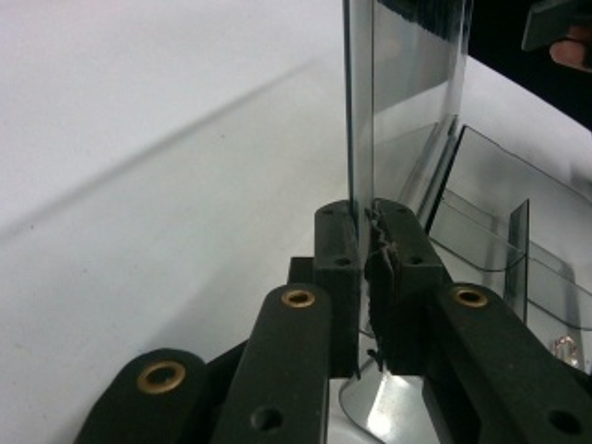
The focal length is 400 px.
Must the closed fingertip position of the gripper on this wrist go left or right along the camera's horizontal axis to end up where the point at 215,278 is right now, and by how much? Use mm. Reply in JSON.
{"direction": "left", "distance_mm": 49}

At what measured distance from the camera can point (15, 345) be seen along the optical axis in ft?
0.418

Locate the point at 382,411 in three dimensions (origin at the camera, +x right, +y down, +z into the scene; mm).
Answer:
(30, 66, 138)

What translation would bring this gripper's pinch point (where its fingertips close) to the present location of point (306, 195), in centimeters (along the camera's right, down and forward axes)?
(-1.1, -2.2, 10.5)

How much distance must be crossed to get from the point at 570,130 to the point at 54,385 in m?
0.523

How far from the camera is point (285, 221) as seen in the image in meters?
0.199

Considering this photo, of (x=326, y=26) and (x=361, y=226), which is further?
(x=326, y=26)

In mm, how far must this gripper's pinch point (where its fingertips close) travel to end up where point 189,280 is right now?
77

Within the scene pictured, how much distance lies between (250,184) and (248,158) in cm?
2.0

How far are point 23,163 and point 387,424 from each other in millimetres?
175

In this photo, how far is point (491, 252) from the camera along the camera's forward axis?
0.703ft

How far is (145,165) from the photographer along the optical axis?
0.637ft

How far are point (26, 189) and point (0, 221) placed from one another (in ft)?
0.058

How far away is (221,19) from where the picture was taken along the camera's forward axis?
32.5 cm

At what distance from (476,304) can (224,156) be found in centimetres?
17.1

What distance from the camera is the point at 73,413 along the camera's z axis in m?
0.120

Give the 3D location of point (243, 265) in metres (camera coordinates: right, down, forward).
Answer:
(-0.022, 0.019, 0.174)

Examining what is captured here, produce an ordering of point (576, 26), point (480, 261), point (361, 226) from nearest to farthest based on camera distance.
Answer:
point (361, 226) → point (480, 261) → point (576, 26)

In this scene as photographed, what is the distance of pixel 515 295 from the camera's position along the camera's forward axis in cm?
19.0

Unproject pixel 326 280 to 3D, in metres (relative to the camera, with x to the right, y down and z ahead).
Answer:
(0.006, 0.011, 0.079)

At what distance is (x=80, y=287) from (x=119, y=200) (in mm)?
44

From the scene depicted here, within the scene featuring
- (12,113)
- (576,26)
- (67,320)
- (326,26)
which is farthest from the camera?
(326,26)

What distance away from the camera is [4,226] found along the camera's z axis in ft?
0.497

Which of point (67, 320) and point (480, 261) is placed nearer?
point (67, 320)

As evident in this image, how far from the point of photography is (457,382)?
0.064 metres

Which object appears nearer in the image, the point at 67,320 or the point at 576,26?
the point at 67,320

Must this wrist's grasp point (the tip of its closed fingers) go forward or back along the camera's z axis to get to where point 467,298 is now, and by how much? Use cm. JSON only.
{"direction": "back", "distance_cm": 4.1}
